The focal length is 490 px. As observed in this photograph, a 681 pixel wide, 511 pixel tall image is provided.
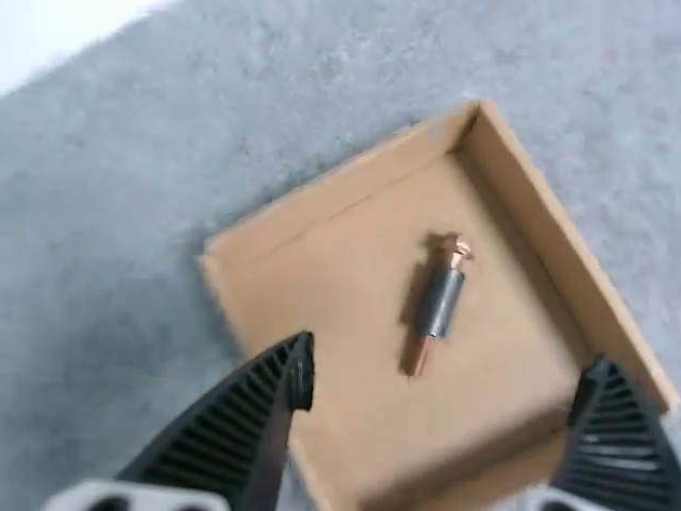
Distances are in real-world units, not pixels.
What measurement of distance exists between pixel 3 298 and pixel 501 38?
1.066 ft

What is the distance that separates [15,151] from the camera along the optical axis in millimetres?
307

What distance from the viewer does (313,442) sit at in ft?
0.77

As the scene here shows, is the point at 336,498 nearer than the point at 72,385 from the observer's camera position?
Yes

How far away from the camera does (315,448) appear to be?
230 millimetres

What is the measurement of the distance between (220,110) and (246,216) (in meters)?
0.07

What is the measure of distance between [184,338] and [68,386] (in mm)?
71

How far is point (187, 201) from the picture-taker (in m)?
0.29

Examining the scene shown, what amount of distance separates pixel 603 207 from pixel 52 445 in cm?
32.4

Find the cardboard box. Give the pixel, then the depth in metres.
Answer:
(319,228), 0.269 metres

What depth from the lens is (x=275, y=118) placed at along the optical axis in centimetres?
28.6

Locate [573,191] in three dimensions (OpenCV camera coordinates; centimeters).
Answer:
(12.2, -3.3, 25.3)

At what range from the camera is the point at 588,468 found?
7.9cm

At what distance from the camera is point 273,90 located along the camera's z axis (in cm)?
28.8

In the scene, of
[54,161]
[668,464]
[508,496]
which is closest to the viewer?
[668,464]

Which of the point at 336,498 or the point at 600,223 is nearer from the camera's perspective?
the point at 336,498

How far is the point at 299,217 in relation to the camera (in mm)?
251

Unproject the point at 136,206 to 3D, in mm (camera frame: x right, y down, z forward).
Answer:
(-120, -29, 290)
